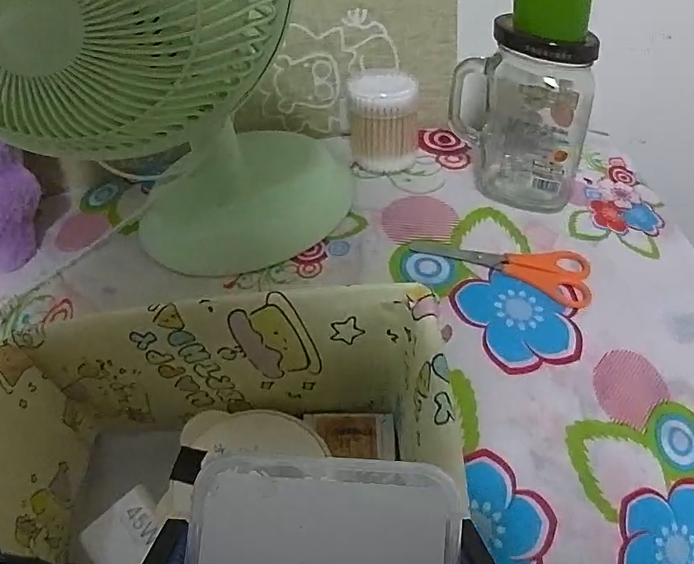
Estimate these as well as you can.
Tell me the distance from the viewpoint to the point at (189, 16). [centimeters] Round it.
approximately 19 cm
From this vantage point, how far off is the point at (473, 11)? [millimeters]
approximately 402 mm
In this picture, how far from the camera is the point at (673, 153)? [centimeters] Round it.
approximately 51 cm
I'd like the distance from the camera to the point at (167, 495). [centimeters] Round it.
approximately 20 cm
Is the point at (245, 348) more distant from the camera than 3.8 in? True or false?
true
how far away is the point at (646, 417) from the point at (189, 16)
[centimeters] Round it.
approximately 31 cm
